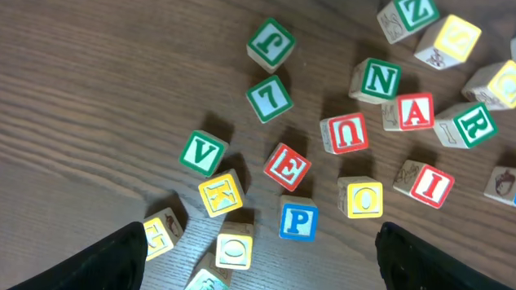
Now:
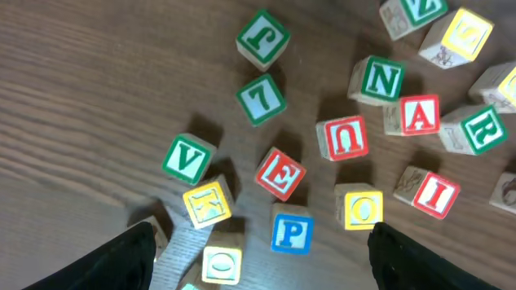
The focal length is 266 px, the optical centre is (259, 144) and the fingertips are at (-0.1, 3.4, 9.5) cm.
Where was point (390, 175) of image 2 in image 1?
[390, 168]
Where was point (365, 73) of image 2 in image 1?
[364, 74]
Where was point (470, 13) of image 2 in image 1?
[460, 19]
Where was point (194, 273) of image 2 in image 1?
[207, 261]
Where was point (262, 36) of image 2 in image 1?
[270, 41]
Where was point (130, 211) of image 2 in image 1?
[149, 203]
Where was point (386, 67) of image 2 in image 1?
[384, 68]
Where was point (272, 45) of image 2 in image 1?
[279, 49]
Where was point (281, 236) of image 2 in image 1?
[289, 224]
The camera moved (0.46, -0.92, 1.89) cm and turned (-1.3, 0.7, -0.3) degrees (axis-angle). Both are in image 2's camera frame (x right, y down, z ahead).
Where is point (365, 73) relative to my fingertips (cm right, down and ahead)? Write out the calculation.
Same point in image 1: (364, 74)
Lens distortion: small
Without the rotation = (364, 74) rotated by (1.3, -0.7, 0.3) degrees = (361, 68)
Parallax in y = 68 - 73 = -5 px, too small to triangulate
Depth by eye: about 19.7 cm
Right of the camera = (x - centre x) * depth / focal length = (365 - 259) * 19.7 / 266 = 7.9 cm
Down from the camera = (y - centre y) * depth / focal length = (73 - 144) * 19.7 / 266 = -5.3 cm
From the fingertips = (right, down, depth) - fingertips = (7.9, -5.3, 19.7) - (-0.1, 3.4, 9.5) = (8.0, -8.7, 10.2) cm
Would closing now pinch that exact spot? no
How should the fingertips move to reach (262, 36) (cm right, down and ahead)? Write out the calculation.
Same point in image 1: (270, 41)
Lens distortion: small
Without the rotation = (270, 41) rotated by (1.3, -0.7, 0.3) degrees = (267, 34)
Parallax in x = 267 - 262 = 5 px, too small to triangulate
Depth by eye: about 19.4 cm
Right of the camera = (x - centre x) * depth / focal length = (262 - 259) * 19.4 / 266 = 0.2 cm
Down from the camera = (y - centre y) * depth / focal length = (36 - 144) * 19.4 / 266 = -7.9 cm
From the fingertips = (right, down, depth) - fingertips = (0.2, -7.9, 19.4) - (-0.1, 3.4, 9.5) = (0.3, -11.3, 9.9) cm
Would closing now pinch that exact spot? no
